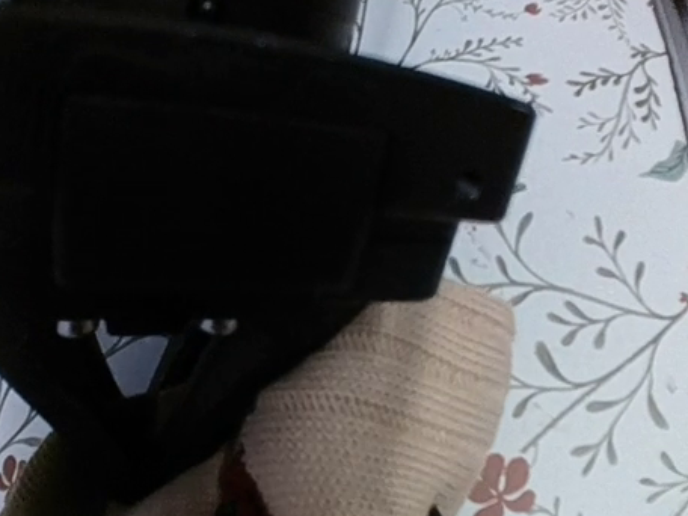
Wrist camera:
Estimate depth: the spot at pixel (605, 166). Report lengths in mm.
roughly 149mm
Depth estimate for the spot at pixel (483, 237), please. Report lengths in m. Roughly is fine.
roughly 0.14m
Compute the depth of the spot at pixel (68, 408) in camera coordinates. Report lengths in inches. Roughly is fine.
roughly 3in
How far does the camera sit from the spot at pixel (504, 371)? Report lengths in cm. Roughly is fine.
roughly 9cm
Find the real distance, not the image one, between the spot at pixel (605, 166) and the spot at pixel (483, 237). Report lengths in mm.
roughly 51mm
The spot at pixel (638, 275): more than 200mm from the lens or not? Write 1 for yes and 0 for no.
0
